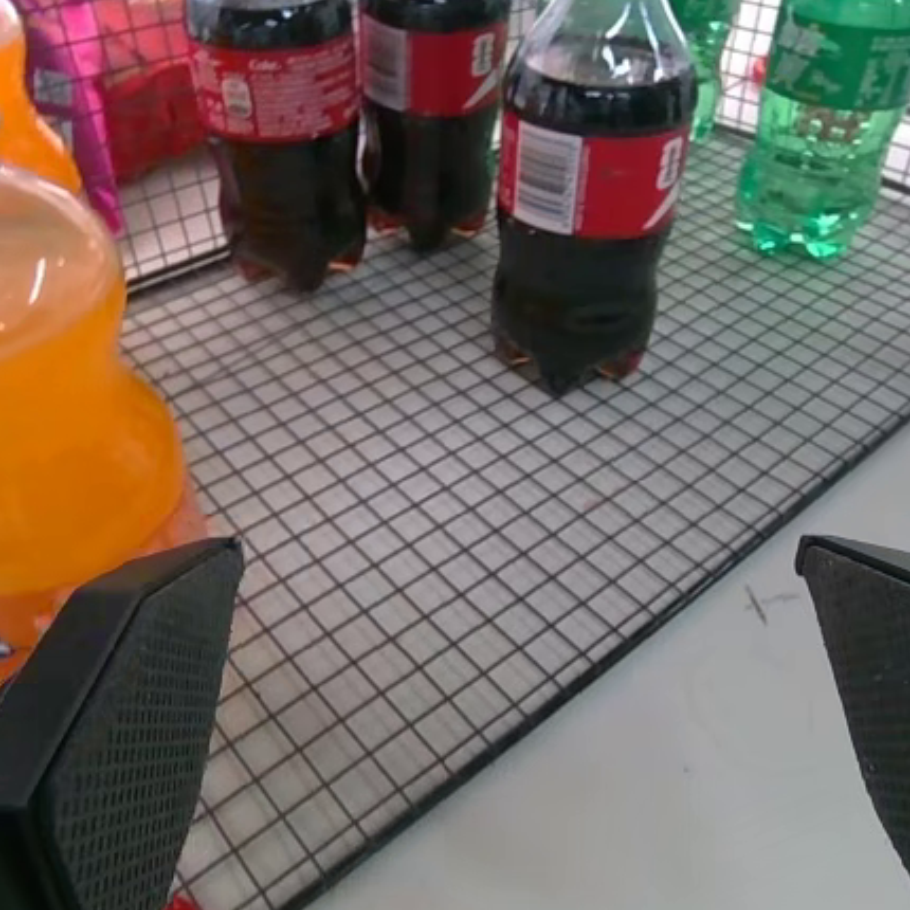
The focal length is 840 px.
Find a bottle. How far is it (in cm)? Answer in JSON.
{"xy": [851, 30], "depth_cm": 31.4}
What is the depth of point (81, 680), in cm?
6.7
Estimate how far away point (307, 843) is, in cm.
19.5
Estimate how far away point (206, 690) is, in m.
0.09
